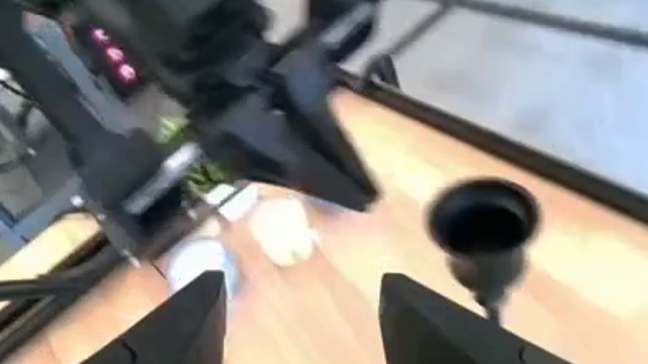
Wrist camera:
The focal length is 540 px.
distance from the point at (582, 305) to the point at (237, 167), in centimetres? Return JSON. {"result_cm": 40.2}
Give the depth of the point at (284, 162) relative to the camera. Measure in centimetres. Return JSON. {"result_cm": 25.7}
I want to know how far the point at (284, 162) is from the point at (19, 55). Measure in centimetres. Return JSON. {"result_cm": 41.3}
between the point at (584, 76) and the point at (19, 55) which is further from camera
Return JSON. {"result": "point at (584, 76)"}
